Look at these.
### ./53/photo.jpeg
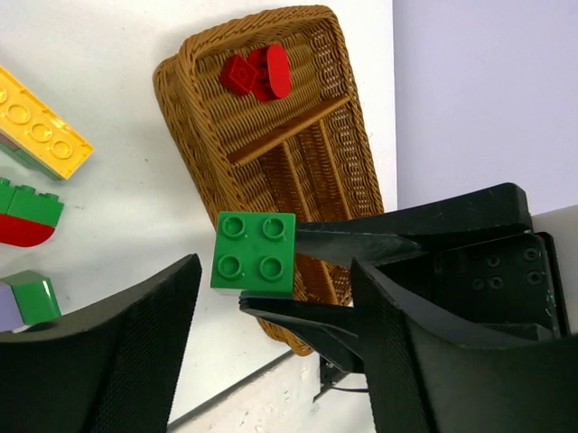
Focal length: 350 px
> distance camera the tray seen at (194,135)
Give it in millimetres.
340 mm
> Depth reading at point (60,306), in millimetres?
293 mm
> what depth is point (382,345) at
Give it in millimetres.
98 mm
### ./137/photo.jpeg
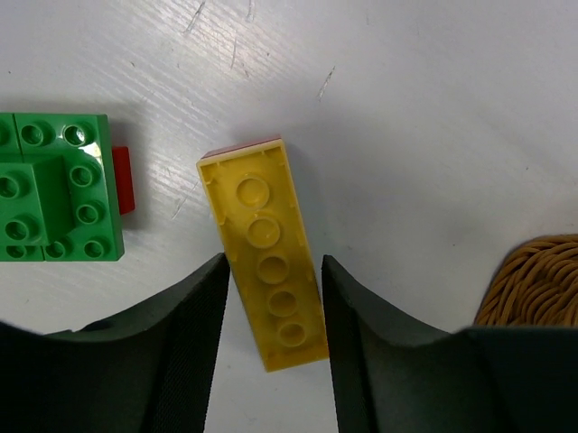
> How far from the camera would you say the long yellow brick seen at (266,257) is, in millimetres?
137 mm
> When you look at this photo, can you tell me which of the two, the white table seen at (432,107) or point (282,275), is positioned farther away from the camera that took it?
the white table seen at (432,107)
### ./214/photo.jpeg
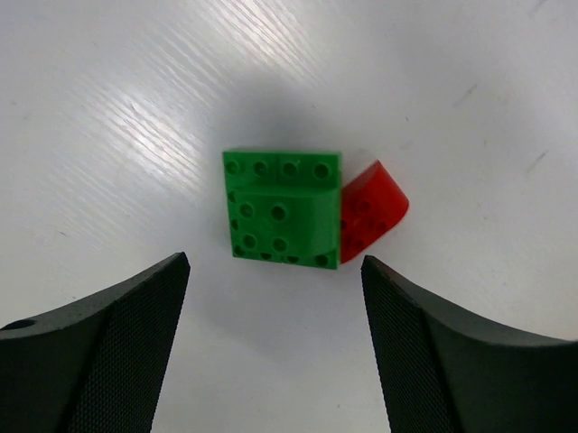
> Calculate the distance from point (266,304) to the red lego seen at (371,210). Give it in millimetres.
96 mm
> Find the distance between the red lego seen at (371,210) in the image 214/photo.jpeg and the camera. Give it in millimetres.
186 mm
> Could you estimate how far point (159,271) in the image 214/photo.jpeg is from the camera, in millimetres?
121 mm
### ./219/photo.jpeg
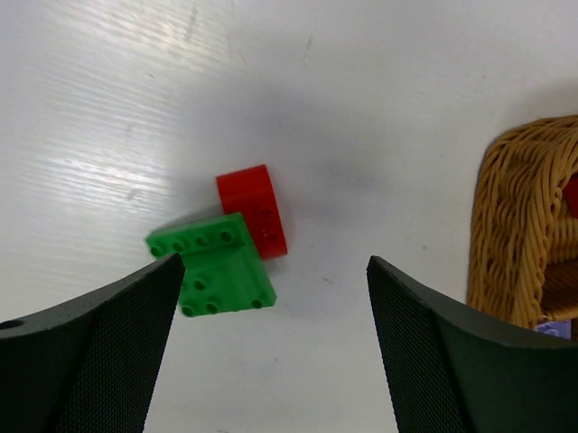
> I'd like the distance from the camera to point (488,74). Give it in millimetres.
224 mm
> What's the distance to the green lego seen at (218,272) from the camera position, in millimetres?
194 mm
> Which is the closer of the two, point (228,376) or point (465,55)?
point (465,55)
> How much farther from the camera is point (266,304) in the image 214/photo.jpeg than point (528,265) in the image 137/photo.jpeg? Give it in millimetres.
47 mm
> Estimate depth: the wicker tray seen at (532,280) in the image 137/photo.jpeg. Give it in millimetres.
182 mm
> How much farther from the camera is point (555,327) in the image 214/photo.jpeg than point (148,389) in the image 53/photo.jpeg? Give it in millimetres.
163 mm
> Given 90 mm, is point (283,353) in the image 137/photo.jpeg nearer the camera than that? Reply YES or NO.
NO
